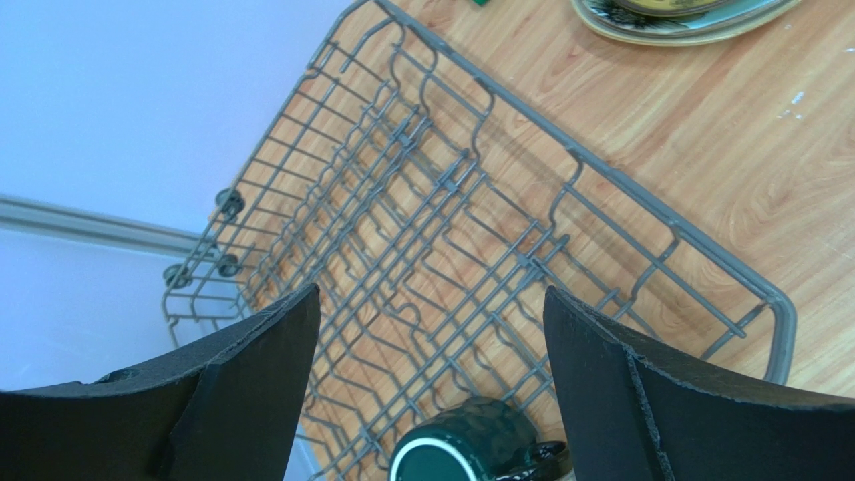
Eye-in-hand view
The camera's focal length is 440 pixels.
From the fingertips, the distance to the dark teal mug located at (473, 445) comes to 6.7 in.
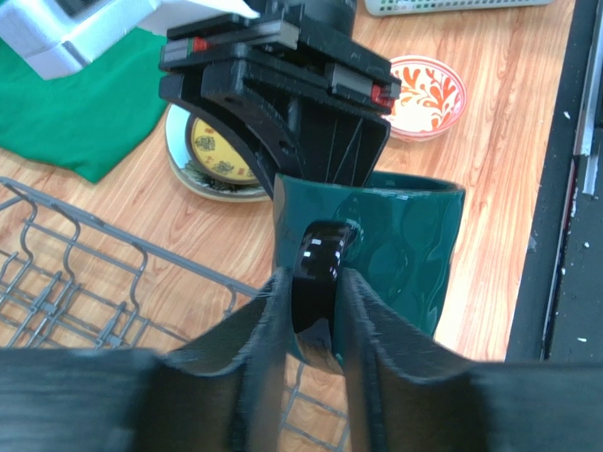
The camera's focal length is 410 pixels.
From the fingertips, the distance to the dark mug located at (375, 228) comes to 1.2 in.
